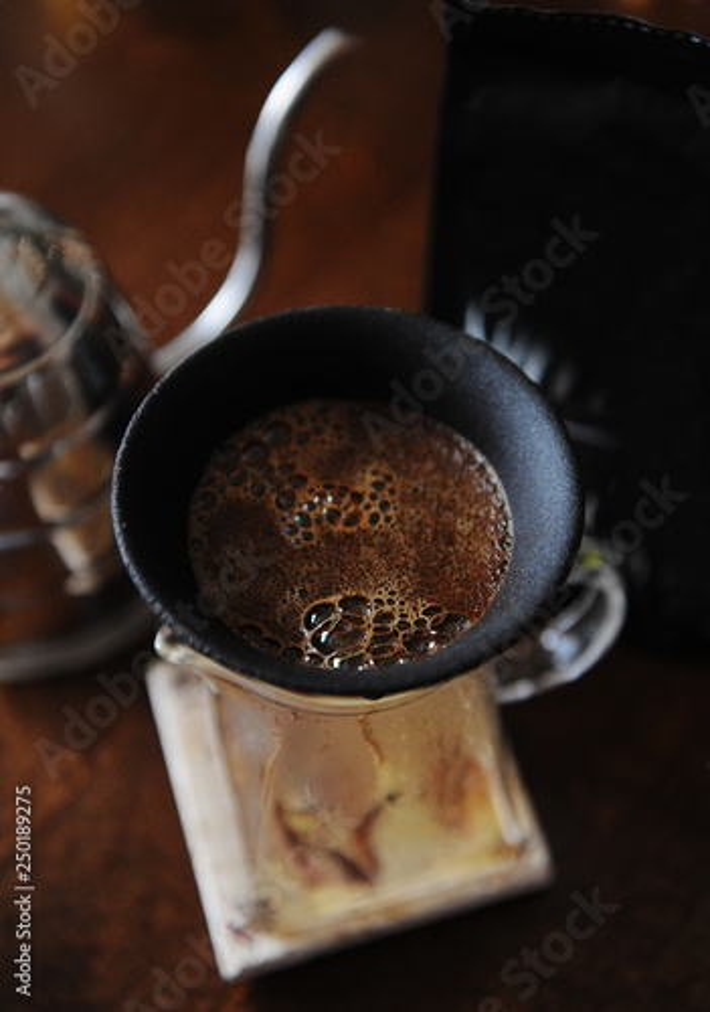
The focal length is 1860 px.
<question>In this image, is the black ceramic dripper at column 344, row 375 narrower than 90 millimeters?</question>
<answer>no</answer>
<question>The ceramic stand base at column 229, row 849: how wide? I need it in mm.</question>
<answer>111</answer>
<question>What's the range from the camera to the black ceramic dripper at column 344, row 375? I need it in mm.</question>
<answer>479</answer>
<question>Need depth of the ceramic stand base at column 229, row 849 from the camera. I need it in mm.</question>
<answer>549</answer>
